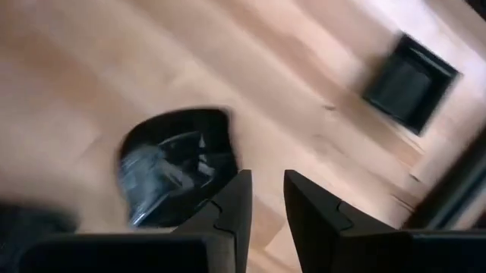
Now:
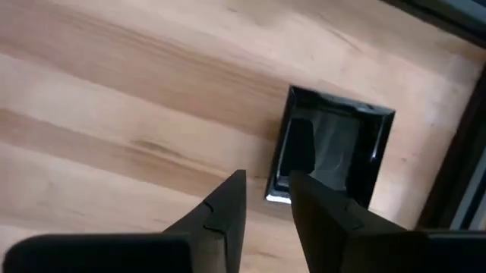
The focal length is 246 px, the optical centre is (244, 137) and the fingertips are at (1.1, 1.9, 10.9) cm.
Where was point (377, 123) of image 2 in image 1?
[447, 82]
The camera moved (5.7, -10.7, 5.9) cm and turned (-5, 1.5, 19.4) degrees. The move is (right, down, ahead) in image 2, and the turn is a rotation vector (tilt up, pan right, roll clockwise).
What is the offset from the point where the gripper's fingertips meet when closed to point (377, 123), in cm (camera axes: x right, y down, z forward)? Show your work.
Same point in image 1: (447, 82)
Lens distortion: small
With the camera's turn undone = (447, 82) rotated by (5, -1.5, -19.4) degrees = (410, -4)
Disparity in y = -4 − 123 = -127 px
Pixels from centre = -4 − 137 = -141 px
Depth = (focal length × move down − pixels from centre × move ahead) / disparity = (246 × (-10.7) − (-141) × 5.9) / (-127) = (-2632.2 − (-831.9)) / (-127) = -1800.3 / (-127) = 14.2 cm
Right of the camera = (x − centre x) × depth / focal length = (377 − 244) × 14.2 / 246 = 7.7 cm
Down from the camera = (y − centre y) × depth / focal length = (123 − 137) × 14.2 / 246 = -0.8 cm
Offset = (right, down, depth) − fingertips = (7.7, -0.8, 14.2) − (1.1, 1.9, 10.9) = (6.6, -2.7, 3.3) cm
Between the fingers? no
